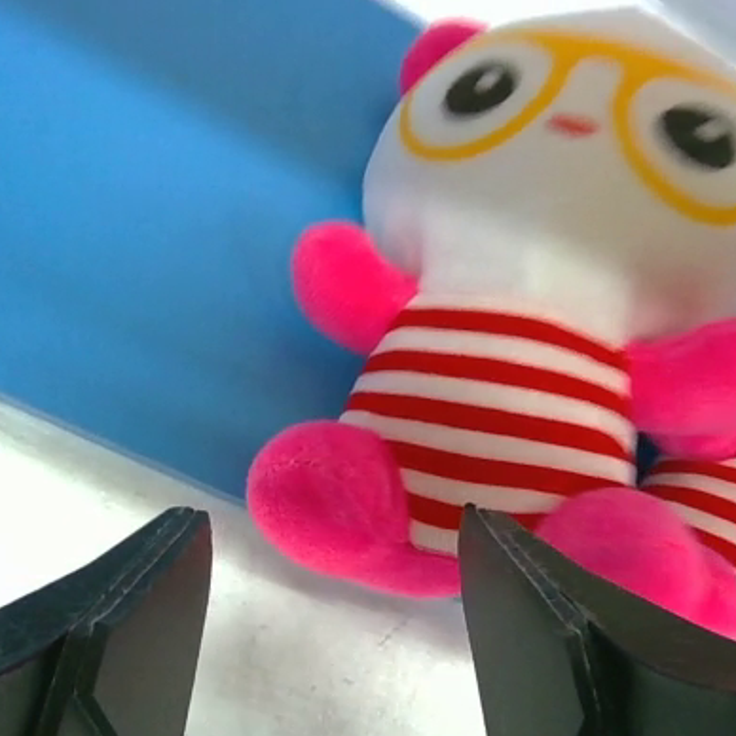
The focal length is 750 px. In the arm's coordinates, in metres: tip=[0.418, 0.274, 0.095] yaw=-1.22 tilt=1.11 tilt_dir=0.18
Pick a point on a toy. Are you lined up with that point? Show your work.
Toy: at (587, 194)
Spot straight below the gripper: (269, 528)
Offset right in the picture ≈ 0.074 m
Offset up in the picture ≈ 0.086 m
Picture right, in the arm's axes = (cos(yaw), sin(yaw)) = (cos(-1.22), sin(-1.22)) = (0.344, -0.939)
Picture up, in the arm's axes = (-sin(yaw), cos(yaw)) = (0.939, 0.344)
Move = offset right × picture right + offset up × picture up = 0.074 × (0.344, -0.939) + 0.086 × (0.939, 0.344) = (0.106, -0.040) m
Goal = tip + move = (0.418, 0.274) + (0.106, -0.040) = (0.524, 0.234) m
Distance to move = √(0.106² + (-0.040)²) = 0.113 m
Lined up (within 0.02 m)? 0.113 ≥ 0.02, so no
